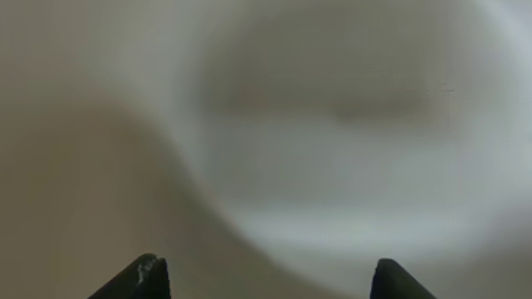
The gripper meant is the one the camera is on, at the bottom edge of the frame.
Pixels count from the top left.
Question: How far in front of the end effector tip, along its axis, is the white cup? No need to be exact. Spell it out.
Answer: six centimetres

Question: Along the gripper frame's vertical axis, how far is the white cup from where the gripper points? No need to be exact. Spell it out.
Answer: three centimetres up

